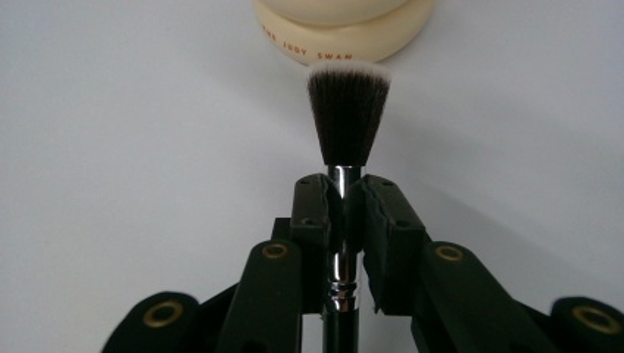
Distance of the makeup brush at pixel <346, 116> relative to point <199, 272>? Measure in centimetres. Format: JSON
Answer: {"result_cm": 12.0}
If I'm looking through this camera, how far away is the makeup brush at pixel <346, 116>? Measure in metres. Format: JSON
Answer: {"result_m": 0.076}
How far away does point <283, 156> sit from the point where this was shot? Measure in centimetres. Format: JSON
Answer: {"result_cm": 16.9}
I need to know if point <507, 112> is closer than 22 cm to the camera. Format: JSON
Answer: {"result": true}
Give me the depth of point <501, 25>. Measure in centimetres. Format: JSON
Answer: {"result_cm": 17.2}
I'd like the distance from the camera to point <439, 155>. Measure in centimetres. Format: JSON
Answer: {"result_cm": 15.4}
